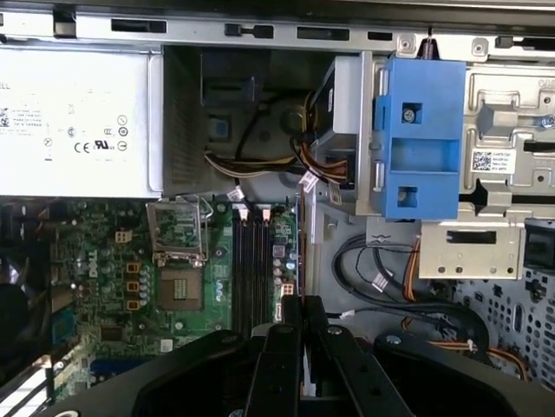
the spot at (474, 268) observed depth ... 19.3 centimeters
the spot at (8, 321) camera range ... 23.7 centimeters
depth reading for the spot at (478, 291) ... 29.9 centimeters
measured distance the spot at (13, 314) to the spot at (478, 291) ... 36.9 centimeters
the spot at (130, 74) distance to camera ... 18.0 centimeters
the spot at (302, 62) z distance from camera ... 21.1 centimeters
